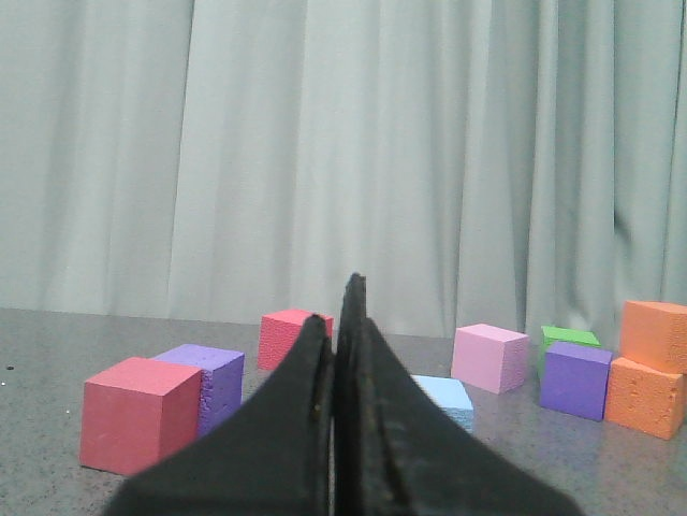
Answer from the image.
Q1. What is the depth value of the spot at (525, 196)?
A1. 82.2 cm

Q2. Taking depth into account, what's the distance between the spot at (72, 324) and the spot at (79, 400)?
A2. 27.8 cm

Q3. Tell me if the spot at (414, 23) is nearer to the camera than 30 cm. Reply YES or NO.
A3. NO

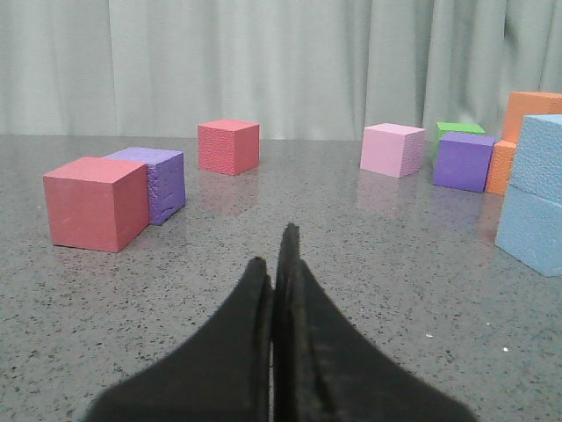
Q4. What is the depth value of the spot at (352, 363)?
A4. 6.7 cm

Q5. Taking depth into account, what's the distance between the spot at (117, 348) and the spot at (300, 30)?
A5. 61.8 cm

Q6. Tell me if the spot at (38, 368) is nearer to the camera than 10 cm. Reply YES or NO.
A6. NO

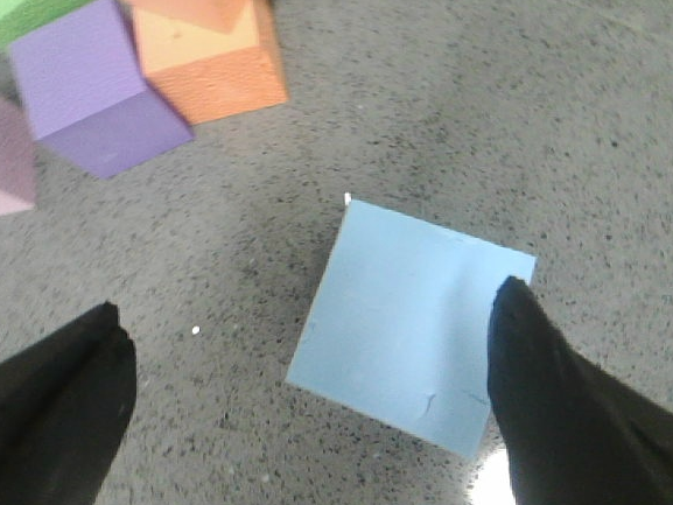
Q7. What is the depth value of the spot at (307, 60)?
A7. 32.5 cm

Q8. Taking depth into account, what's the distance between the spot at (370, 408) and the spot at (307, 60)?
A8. 22.3 cm

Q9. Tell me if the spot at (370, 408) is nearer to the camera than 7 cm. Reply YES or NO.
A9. NO

